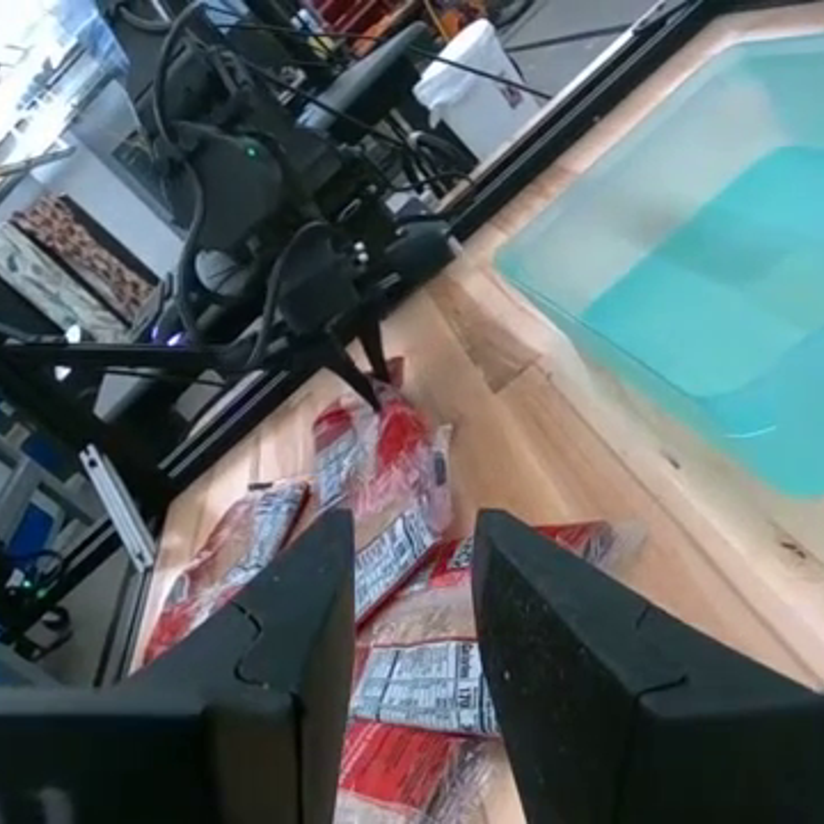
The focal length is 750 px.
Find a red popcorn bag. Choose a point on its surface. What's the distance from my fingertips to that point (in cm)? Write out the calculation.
Where the fingertips would meet: pixel (422, 547), depth: about 10.9 cm
Red popcorn bag: pixel (257, 523), depth: about 56.2 cm
Forward = object depth - fingertip depth = 56.2 - 10.9 = 45.3 cm
Right of the fingertips: about -8.0 cm
Down from the fingertips: about 5.9 cm
Distance = sqrt(forward^2 + right^2 + down^2) = sqrt(45.3^2 + (-8.0)^2 + 5.9^2) = 46.4 cm
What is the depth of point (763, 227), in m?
0.410
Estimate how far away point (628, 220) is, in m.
0.469
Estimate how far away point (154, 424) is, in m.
1.075
